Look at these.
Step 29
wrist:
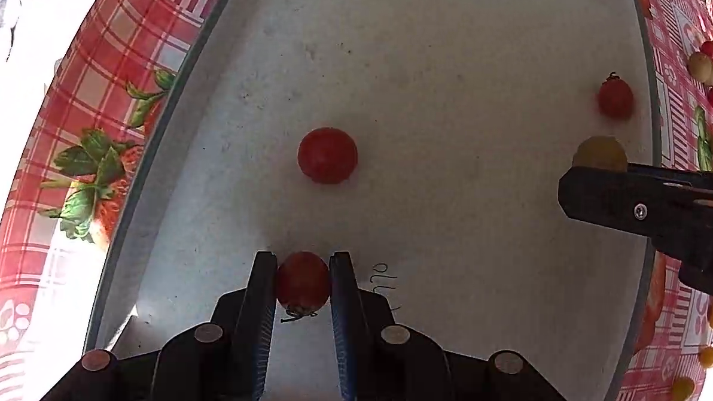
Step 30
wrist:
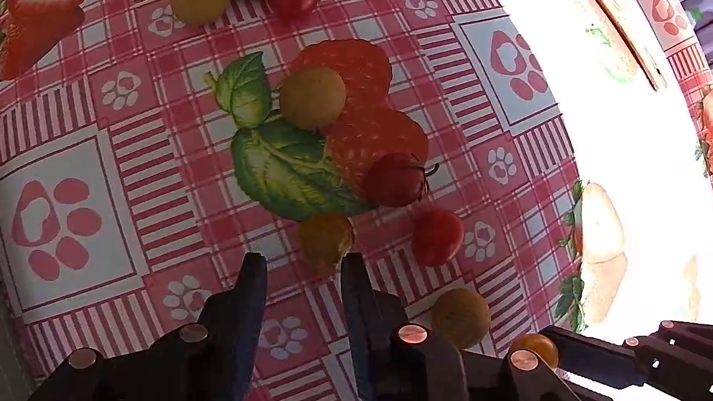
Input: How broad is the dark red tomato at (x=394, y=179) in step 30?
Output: Width-wise, the dark red tomato at (x=394, y=179) in step 30 comes in at 2.5 centimeters.
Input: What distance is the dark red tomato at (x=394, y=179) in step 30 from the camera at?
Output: The range from the camera to the dark red tomato at (x=394, y=179) in step 30 is 13.8 centimeters.
